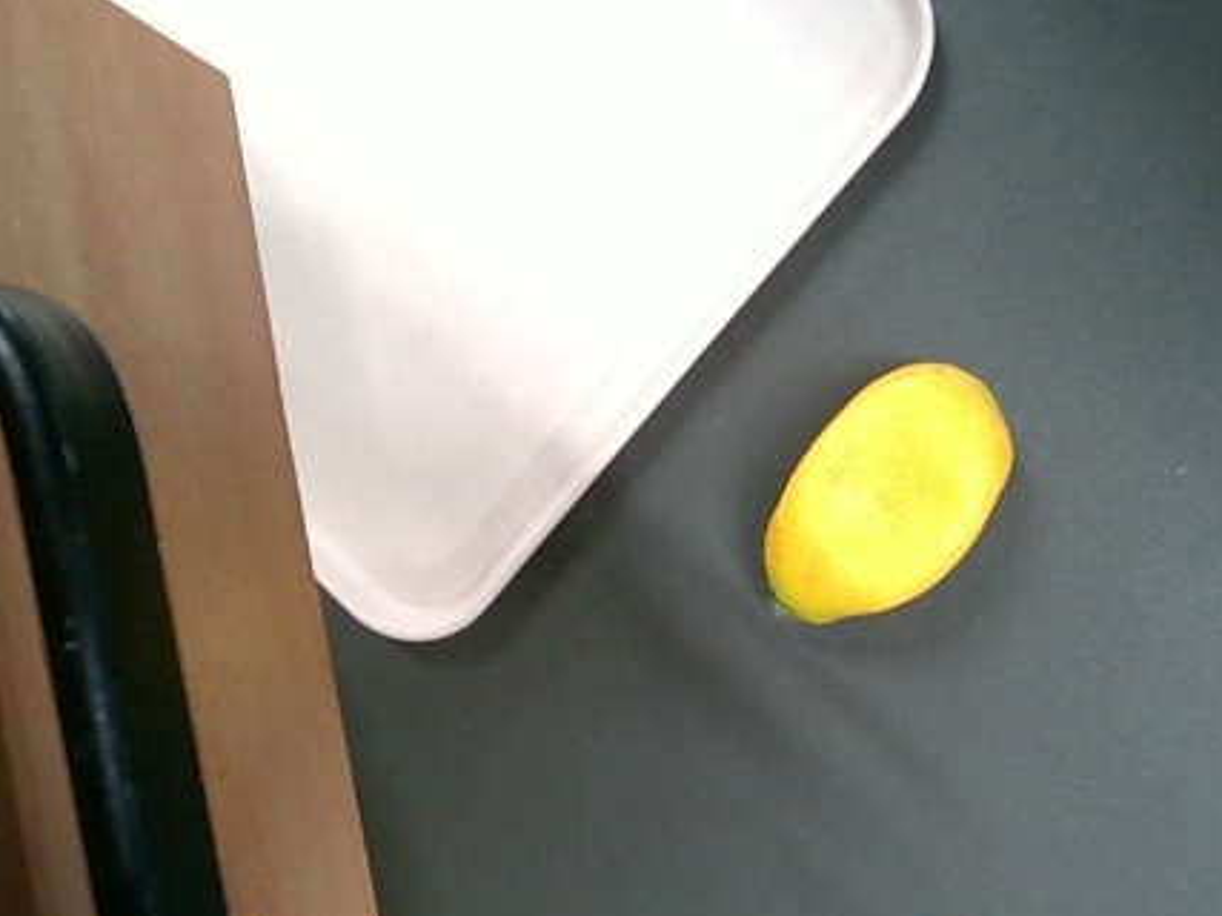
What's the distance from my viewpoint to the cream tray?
approximately 14.1 inches
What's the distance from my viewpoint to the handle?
approximately 4.2 inches
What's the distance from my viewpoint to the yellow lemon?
approximately 12.1 inches
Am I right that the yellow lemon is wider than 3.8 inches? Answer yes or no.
no
